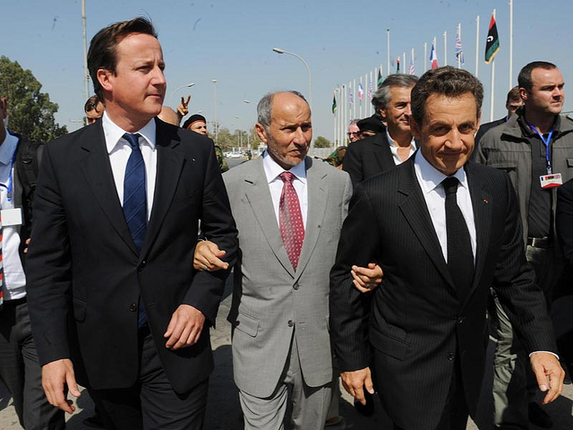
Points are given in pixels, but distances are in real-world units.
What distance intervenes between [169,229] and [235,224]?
1.25 feet

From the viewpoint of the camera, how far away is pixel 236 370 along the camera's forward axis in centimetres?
273

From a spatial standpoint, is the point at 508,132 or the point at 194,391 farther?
the point at 508,132

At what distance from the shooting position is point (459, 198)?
2156 mm

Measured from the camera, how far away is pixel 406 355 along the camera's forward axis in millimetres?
2107

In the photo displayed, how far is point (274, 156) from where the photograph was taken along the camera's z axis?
2861mm

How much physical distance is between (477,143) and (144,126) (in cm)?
291

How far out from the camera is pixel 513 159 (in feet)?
12.4

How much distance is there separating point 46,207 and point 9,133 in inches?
46.2

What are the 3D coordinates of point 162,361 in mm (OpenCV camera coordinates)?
(-517, 611, 2199)

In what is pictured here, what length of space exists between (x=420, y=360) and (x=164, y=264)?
1.10 m

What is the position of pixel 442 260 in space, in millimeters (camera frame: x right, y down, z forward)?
(594, 172, 2004)

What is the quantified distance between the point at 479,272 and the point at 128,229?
54.6 inches

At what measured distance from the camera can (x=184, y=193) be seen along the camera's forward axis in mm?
2221

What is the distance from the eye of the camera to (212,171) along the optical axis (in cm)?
235

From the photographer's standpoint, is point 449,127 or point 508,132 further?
point 508,132

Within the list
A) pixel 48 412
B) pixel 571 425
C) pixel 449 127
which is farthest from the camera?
pixel 571 425

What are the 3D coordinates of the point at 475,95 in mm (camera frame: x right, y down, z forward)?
(735, -464, 2047)

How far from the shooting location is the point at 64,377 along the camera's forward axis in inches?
80.3

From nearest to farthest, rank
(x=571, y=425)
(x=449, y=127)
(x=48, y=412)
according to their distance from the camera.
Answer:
(x=449, y=127)
(x=48, y=412)
(x=571, y=425)

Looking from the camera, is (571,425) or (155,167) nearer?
(155,167)

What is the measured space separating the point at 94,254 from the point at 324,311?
46.7 inches

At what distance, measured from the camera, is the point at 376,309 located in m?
2.25
